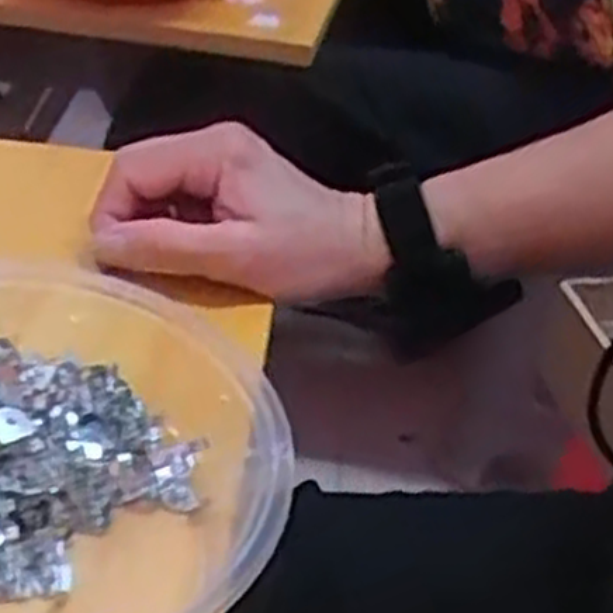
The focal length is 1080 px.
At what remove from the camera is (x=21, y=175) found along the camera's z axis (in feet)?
1.826

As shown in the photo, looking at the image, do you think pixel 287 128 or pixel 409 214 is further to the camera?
pixel 287 128

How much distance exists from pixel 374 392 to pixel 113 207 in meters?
0.709

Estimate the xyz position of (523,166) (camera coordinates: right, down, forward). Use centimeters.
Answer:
(9.1, -5.9, 46.9)

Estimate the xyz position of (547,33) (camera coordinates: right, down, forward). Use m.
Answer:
(0.180, -0.206, 0.832)

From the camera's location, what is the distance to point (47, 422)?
1.124 ft

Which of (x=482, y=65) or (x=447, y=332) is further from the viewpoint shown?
(x=482, y=65)

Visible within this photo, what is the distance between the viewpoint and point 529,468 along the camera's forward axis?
1134 millimetres

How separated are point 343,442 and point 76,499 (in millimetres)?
796

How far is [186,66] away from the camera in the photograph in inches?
30.74

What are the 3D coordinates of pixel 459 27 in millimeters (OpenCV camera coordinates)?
(126, -233, 916)

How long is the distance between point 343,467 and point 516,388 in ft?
0.641

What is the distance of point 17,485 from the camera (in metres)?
0.332

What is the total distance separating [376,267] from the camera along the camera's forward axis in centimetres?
46.5

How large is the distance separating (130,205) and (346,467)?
0.700m

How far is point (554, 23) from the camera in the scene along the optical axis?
0.817m

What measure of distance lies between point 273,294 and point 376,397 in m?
0.696

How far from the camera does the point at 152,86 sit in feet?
2.585

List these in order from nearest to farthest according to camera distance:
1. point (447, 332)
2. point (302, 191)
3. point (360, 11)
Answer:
point (302, 191) → point (447, 332) → point (360, 11)

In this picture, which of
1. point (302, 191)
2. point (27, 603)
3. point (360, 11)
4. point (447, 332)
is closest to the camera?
point (27, 603)

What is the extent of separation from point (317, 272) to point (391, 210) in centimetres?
5.6

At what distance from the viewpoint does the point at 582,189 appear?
45.8cm

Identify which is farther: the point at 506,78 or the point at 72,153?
the point at 506,78
